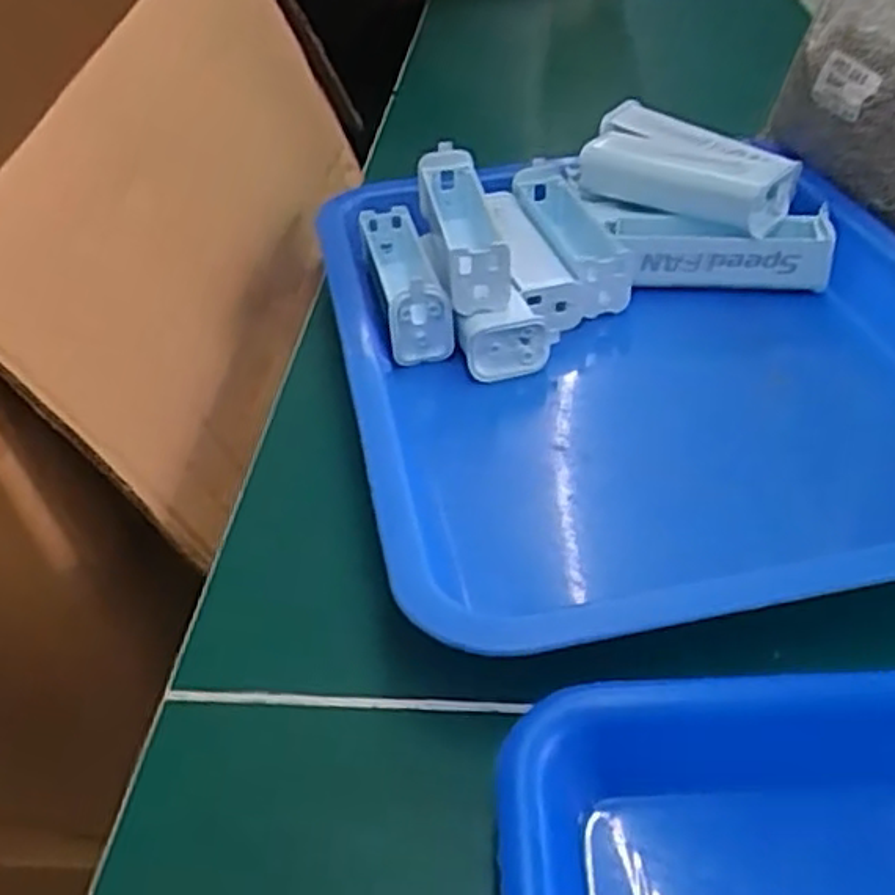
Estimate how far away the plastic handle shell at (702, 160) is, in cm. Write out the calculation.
Edge pixels: (587, 143), (789, 211)
Physical span ≈ 10.8 cm
Span in the image = √((789 - 587)² + (211 - 143)²) = 213 px
Focal length ≈ 940 px
Depth = focal length · physical span / span in the image = 940 · 10.8 / 213 = 47.7 cm
